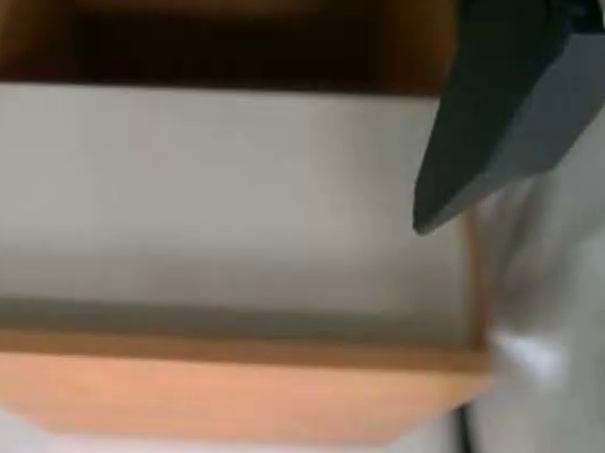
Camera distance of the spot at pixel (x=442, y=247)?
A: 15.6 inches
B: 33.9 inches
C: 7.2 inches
A
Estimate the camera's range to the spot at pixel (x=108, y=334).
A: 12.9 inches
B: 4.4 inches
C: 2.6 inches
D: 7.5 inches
A
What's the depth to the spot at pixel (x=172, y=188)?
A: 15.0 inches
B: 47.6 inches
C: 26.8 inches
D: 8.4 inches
A
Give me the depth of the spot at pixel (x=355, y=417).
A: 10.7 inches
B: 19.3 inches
B
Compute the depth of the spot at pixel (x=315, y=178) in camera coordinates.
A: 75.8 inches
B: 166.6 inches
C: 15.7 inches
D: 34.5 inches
C
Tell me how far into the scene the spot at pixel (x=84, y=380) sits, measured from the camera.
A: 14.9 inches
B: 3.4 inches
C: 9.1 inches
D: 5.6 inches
A
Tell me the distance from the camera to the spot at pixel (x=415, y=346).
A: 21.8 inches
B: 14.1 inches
B
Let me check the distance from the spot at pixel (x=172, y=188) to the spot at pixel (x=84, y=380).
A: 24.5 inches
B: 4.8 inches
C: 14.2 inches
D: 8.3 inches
B
